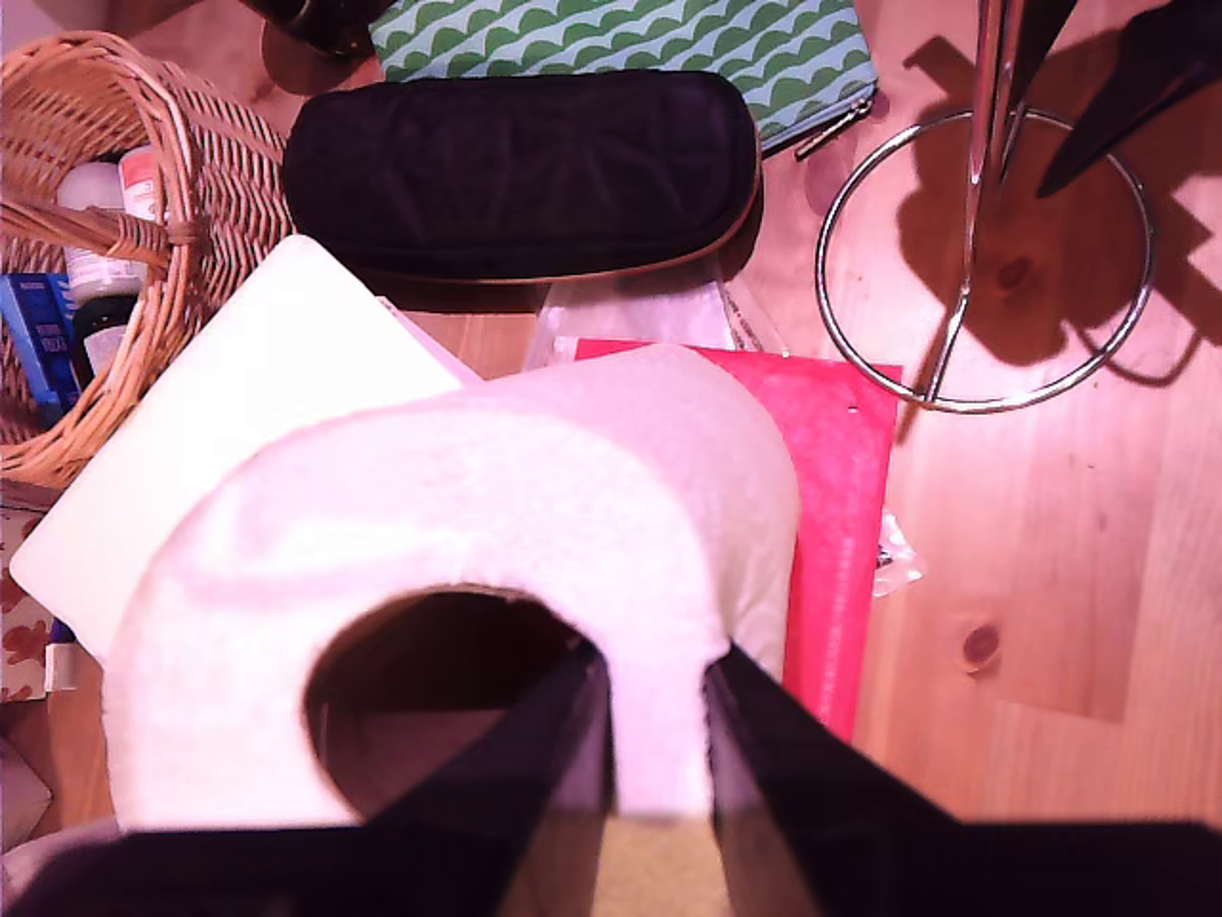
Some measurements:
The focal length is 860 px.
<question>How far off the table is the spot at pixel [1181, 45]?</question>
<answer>131 millimeters</answer>
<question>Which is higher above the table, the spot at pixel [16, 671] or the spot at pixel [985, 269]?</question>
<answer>the spot at pixel [16, 671]</answer>
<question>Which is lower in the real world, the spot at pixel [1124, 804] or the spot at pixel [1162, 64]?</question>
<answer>the spot at pixel [1124, 804]</answer>
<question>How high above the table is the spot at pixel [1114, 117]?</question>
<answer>100 millimeters</answer>
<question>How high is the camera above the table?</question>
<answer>397 millimeters</answer>
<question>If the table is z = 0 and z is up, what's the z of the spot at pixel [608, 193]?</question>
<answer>53 millimeters</answer>
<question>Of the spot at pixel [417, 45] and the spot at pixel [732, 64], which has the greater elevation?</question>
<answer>the spot at pixel [417, 45]</answer>
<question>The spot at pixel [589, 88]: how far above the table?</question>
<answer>63 millimeters</answer>
